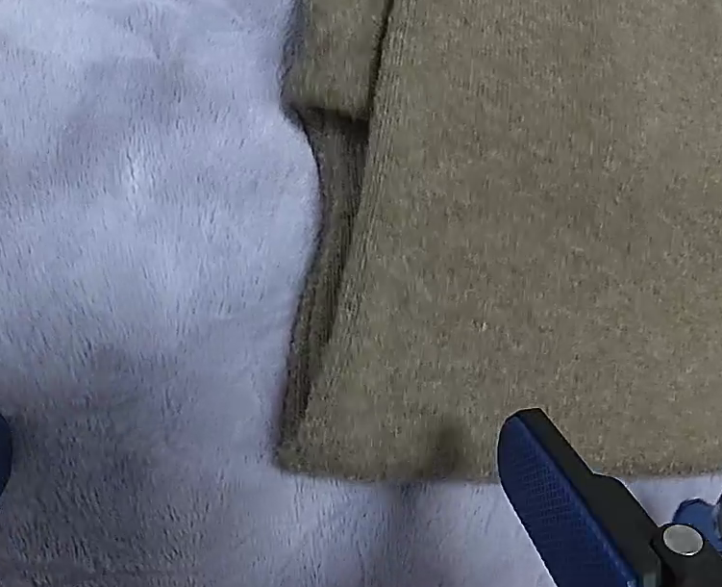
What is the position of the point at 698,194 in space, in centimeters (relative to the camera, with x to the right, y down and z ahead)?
(12.4, -3.2, 18.9)

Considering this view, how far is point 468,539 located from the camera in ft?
0.475

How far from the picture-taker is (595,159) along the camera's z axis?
0.541 ft

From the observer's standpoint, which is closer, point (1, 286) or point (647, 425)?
point (1, 286)

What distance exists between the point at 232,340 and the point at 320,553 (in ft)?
0.176

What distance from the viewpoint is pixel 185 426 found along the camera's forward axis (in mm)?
118

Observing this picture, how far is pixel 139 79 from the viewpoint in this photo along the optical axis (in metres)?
0.119

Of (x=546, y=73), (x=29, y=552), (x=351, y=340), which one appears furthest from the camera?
(x=546, y=73)

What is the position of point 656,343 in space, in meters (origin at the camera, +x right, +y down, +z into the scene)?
(0.095, 0.017, 0.173)

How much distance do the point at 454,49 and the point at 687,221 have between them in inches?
4.16

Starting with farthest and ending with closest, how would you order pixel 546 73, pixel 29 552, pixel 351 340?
pixel 546 73
pixel 351 340
pixel 29 552

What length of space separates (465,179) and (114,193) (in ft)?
0.277

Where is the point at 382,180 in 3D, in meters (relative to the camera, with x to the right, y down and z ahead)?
(0.005, -0.026, 0.136)

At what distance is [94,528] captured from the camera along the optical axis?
107mm

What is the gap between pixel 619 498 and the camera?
87mm

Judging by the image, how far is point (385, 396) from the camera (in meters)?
0.134

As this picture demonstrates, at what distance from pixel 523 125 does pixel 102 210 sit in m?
0.111

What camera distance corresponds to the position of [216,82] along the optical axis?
0.127m

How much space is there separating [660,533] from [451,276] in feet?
0.268

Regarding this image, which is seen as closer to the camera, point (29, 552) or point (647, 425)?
point (29, 552)

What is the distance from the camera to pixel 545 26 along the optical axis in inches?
6.47
